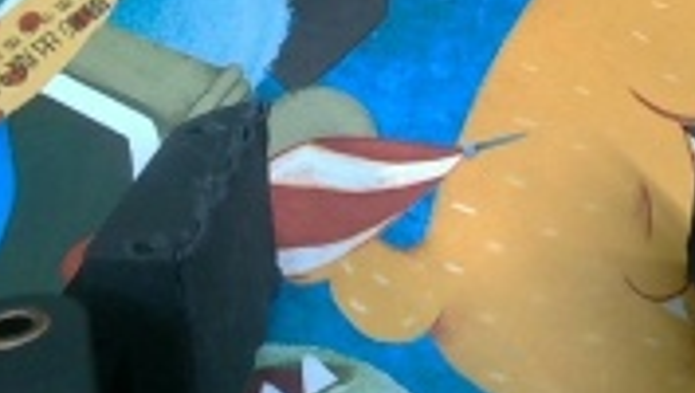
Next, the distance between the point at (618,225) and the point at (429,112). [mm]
30 mm.
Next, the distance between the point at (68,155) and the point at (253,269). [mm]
46 mm.
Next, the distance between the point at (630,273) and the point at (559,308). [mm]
10 mm.
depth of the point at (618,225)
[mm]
109 mm.
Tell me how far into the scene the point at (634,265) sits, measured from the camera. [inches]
4.2 in.
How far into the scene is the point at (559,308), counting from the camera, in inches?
4.1 in.
